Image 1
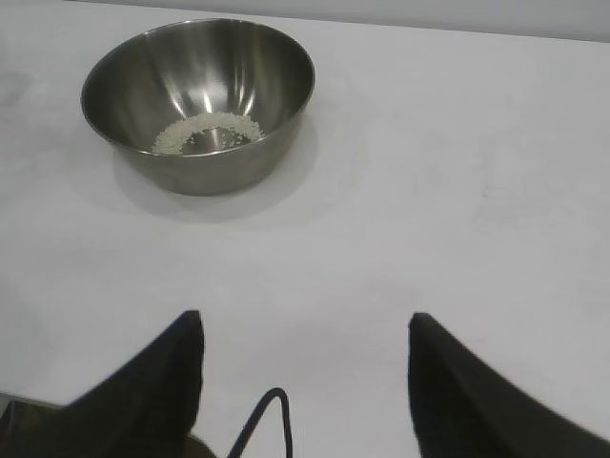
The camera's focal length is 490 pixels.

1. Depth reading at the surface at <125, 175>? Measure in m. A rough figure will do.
0.48 metres
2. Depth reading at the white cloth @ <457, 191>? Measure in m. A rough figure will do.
0.45 metres
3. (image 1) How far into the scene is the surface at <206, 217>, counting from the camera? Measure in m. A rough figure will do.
0.44 metres
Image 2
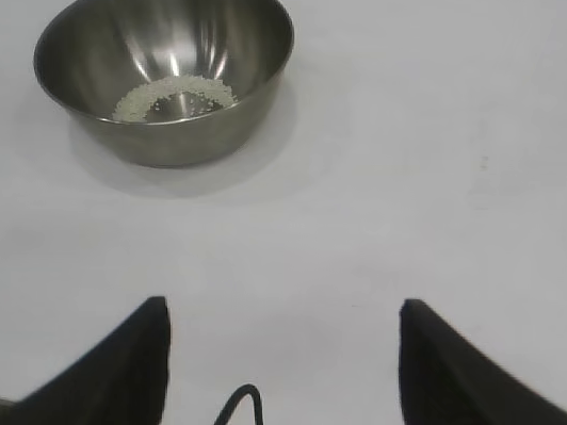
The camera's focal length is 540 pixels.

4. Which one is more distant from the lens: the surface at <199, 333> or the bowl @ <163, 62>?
the bowl @ <163, 62>
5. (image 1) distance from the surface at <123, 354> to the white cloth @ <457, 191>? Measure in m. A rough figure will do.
0.31 metres
